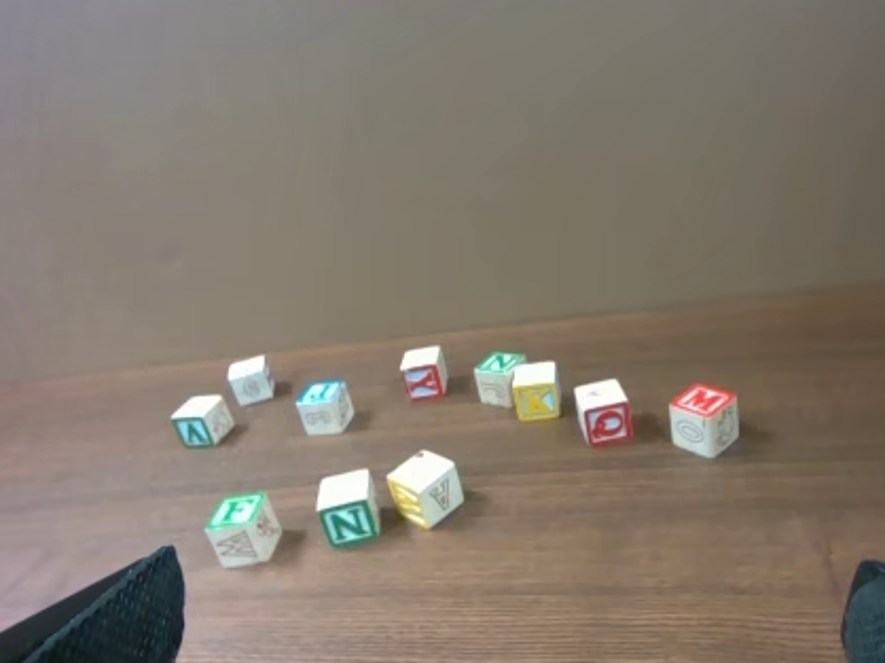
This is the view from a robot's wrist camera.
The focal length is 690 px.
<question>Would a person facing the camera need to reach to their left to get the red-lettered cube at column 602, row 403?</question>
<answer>yes</answer>
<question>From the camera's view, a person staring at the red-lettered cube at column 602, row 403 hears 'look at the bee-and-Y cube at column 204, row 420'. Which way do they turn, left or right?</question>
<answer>left</answer>
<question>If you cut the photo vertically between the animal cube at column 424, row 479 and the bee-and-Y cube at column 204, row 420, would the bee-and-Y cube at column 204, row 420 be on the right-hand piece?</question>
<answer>no</answer>
